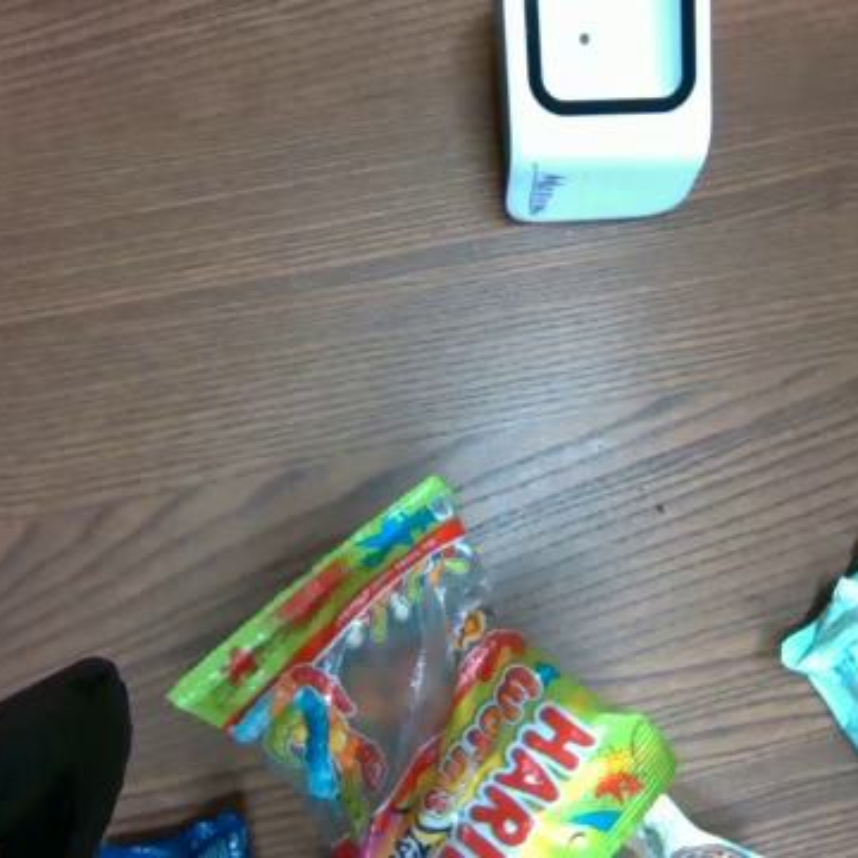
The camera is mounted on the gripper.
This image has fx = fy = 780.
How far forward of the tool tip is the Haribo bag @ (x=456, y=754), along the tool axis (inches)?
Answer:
It's 5 in.
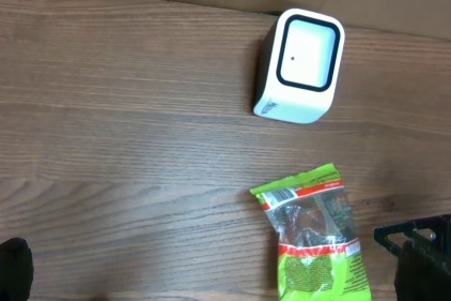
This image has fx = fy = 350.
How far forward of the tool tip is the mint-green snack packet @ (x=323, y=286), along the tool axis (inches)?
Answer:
It's 8 in.
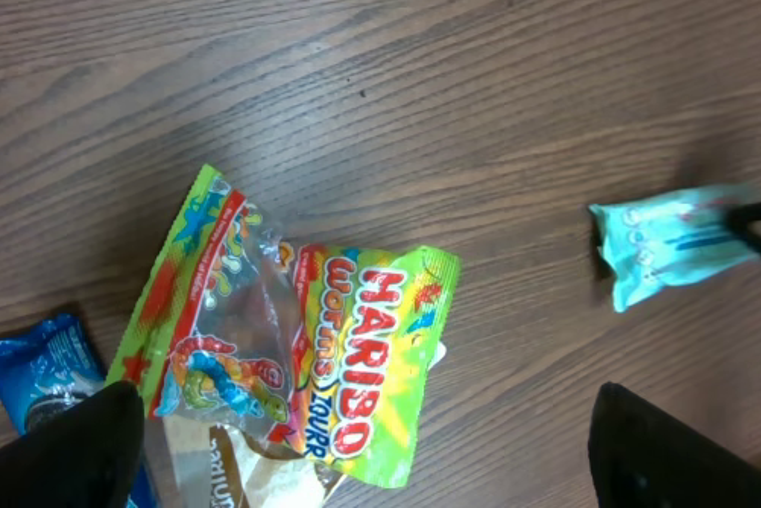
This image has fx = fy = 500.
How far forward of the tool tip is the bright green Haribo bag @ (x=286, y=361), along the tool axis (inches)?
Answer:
It's 5 in.
